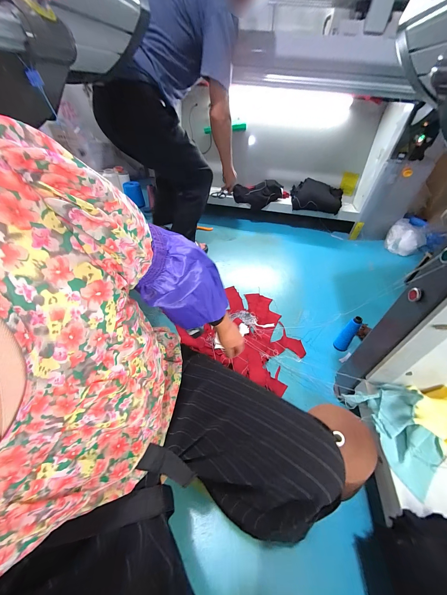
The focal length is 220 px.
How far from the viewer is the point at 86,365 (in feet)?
0.590

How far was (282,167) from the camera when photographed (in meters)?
1.672

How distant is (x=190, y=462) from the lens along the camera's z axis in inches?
14.54

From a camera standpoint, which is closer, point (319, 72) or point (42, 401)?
point (42, 401)

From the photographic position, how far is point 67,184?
137 millimetres

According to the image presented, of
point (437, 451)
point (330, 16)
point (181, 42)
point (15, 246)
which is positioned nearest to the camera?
point (15, 246)

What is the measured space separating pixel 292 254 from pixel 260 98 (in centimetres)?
96.8

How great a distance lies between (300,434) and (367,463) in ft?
1.113

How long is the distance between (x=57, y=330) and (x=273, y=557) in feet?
2.459

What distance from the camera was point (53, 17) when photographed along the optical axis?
0.297m

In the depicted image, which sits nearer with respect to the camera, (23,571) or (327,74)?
(23,571)

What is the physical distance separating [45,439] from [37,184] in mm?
180

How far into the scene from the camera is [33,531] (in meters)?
0.186

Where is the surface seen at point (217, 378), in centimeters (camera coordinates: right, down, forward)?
(-1.1, 13.8, 38.3)

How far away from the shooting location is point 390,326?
57.8cm

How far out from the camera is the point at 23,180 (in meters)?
0.121

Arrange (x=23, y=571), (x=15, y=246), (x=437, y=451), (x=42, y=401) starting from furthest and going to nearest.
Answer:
(x=437, y=451), (x=23, y=571), (x=42, y=401), (x=15, y=246)

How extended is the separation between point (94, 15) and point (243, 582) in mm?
1203

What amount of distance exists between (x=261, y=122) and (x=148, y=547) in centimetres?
205.9

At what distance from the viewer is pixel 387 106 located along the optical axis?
1442 mm

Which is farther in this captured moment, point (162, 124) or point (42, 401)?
point (162, 124)

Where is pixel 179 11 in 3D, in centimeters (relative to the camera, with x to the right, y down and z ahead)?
(-13.4, -88.1, 69.0)

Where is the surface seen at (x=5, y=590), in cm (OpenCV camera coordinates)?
(-22.4, 30.2, 23.2)
